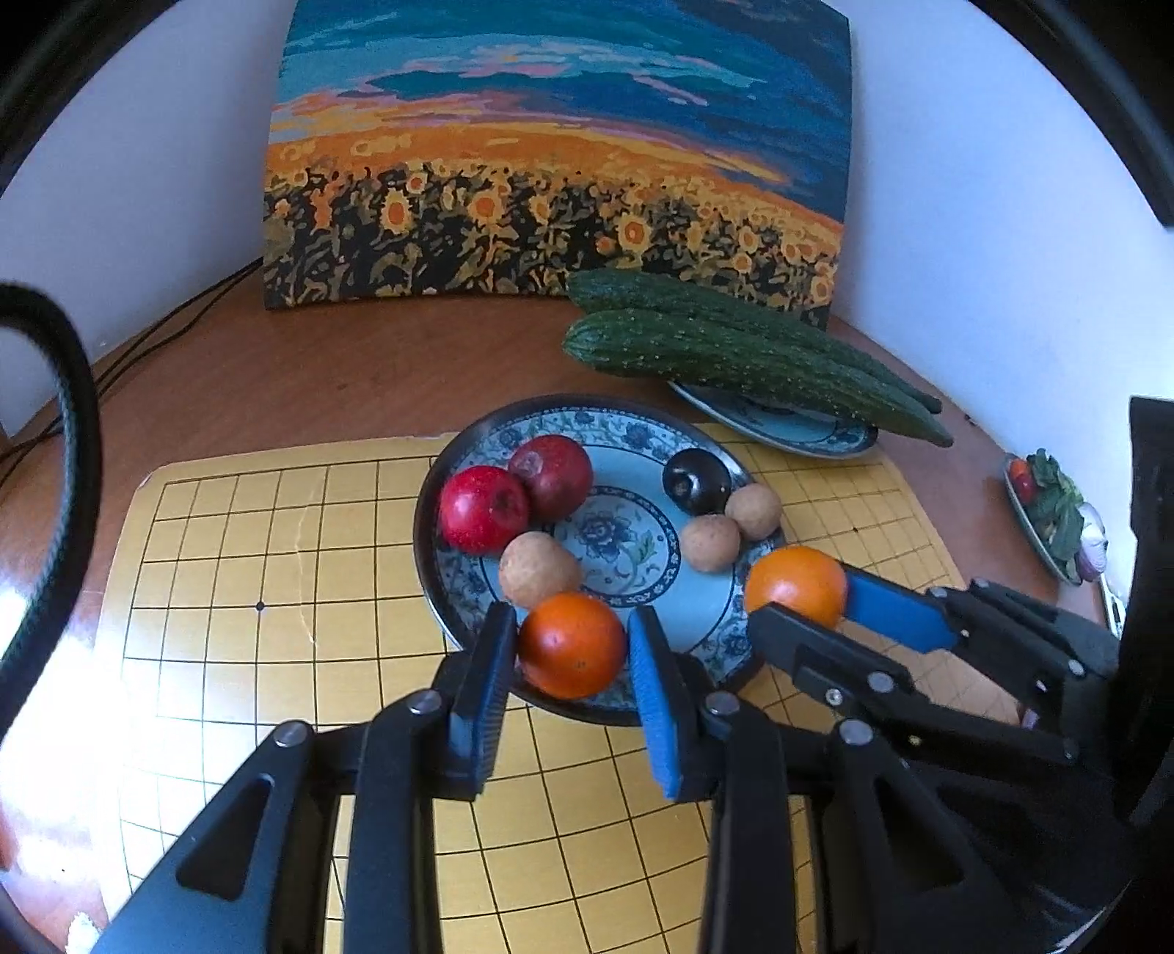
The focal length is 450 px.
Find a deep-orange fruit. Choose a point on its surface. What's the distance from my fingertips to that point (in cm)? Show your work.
Where the fingertips would meet: at (567, 617), depth ≈ 13.1 cm
Deep-orange fruit: at (572, 643), depth ≈ 11.0 cm
Ahead = object depth - fingertip depth = 11.0 - 13.1 = -2.1 cm
Right of the fingertips ≈ 0.1 cm
Down from the fingertips ≈ 0.2 cm
Straight-line distance = √(ahead² + right² + down²) = √((-2.1)² + 0.1² + 0.2²) = 2.1 cm
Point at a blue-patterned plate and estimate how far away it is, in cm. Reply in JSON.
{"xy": [789, 428], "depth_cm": 24.3}
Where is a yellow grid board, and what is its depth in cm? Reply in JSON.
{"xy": [572, 856], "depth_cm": 10.5}
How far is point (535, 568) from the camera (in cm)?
13.5
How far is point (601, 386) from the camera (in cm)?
24.9
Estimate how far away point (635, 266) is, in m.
0.31
